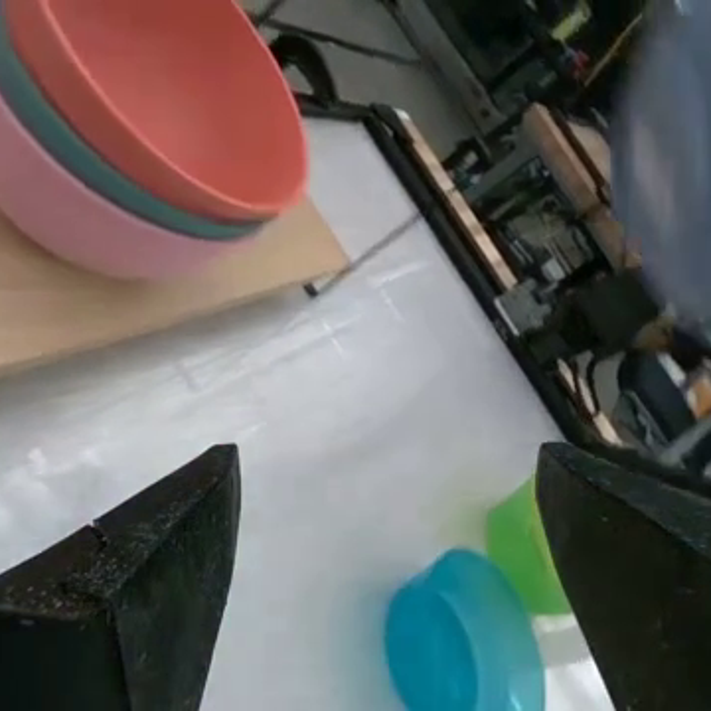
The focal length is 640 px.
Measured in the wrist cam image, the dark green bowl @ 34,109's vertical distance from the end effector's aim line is 0.06 m up.
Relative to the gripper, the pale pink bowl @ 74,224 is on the left.
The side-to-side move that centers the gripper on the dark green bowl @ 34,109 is 0.10 m to the left.
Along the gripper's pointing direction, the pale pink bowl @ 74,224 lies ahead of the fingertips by 0.12 m.
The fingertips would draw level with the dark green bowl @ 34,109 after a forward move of 0.10 m.
